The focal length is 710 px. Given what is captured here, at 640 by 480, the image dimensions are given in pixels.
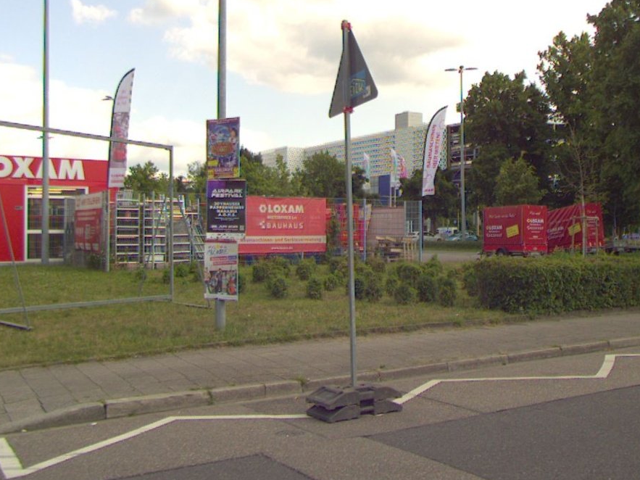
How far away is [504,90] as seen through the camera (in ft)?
256

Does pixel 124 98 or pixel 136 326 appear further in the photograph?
pixel 124 98

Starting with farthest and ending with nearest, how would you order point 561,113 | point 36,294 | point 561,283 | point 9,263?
point 561,113 → point 9,263 → point 36,294 → point 561,283

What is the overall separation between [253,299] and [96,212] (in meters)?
9.11

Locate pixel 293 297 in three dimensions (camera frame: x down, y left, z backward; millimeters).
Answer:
(1041, 486, -13554)

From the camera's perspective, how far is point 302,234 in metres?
23.7

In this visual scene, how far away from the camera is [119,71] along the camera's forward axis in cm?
1990

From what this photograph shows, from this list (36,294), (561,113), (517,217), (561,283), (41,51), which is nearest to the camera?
(561,283)

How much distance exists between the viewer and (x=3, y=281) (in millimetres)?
16910

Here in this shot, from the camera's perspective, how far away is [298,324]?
400 inches

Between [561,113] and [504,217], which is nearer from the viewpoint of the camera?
[504,217]

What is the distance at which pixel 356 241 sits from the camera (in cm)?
2691

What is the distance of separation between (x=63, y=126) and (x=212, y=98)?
3.36 metres

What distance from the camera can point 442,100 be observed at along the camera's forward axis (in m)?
25.5

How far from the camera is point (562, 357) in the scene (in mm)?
8901

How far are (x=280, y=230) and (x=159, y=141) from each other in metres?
9.59

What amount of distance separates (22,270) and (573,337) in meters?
14.9

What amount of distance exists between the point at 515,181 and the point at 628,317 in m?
34.4

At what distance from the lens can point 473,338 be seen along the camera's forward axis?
32.0 ft

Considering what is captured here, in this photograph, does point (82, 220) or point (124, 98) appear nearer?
point (124, 98)

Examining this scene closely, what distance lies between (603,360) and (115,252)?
633 inches

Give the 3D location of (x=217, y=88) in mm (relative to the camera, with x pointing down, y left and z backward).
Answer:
(-2115, 1496, -10373)

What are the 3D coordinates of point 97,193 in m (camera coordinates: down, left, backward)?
(-1.29, 6.44, -20.77)
